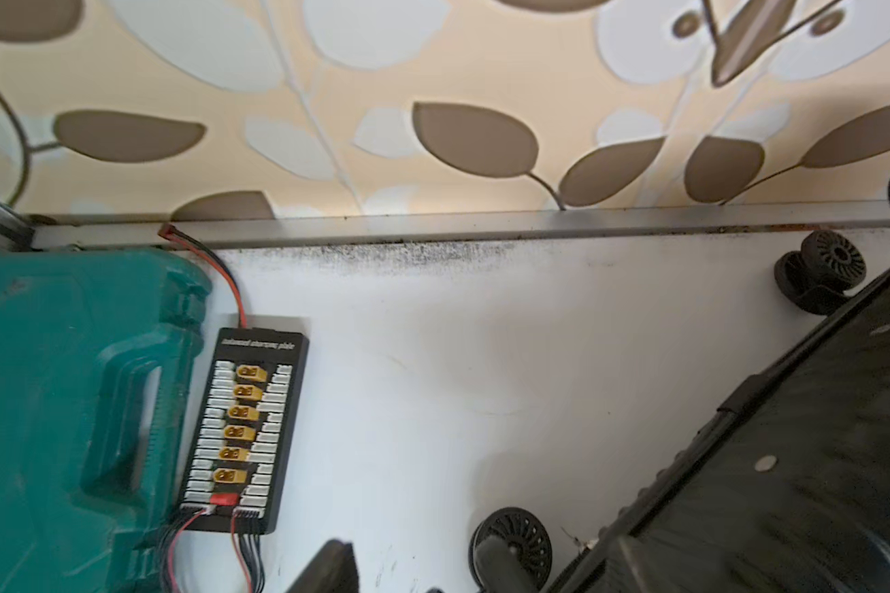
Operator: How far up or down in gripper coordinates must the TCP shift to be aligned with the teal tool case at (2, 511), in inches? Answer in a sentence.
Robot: The gripper's vertical error to the teal tool case at (2, 511), expressed in its own frame, is 5.7 in down.
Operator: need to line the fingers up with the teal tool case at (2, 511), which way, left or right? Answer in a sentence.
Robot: The answer is left.
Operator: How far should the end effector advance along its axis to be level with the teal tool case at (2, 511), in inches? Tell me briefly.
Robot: 5.3 in forward.
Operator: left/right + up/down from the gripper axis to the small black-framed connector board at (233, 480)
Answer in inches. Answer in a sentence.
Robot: The in-plane displacement from the gripper axis to the small black-framed connector board at (233, 480) amounts to 6.9 in left and 6.4 in down.
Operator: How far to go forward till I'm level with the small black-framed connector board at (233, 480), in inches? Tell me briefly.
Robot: About 6.8 in.
